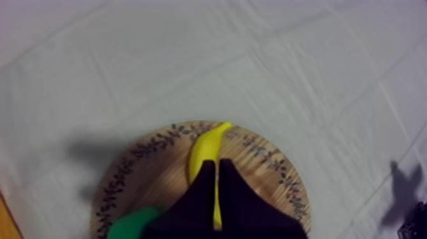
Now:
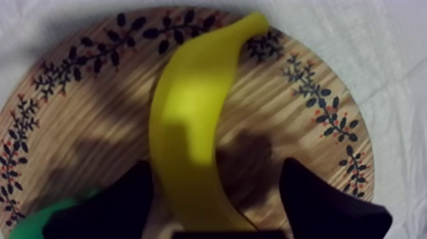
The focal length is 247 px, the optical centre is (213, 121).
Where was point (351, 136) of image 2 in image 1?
[282, 168]
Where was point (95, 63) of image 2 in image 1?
[163, 144]
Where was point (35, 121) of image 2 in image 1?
[131, 170]
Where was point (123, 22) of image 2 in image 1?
[174, 127]
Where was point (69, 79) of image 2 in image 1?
[151, 151]
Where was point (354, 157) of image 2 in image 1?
[287, 178]
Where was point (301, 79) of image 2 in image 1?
[250, 144]
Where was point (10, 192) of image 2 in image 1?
[107, 209]
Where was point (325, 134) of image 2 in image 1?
[266, 168]
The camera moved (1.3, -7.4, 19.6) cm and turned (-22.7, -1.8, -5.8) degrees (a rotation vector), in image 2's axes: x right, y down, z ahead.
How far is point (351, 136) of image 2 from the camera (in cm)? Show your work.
Match in image 1: (282, 168)
Lens distortion: too large to triangulate
Estimated depth: about 16.5 cm
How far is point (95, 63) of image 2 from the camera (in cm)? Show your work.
Match in image 1: (163, 144)
Lens distortion: too large to triangulate
Estimated depth: about 12.8 cm
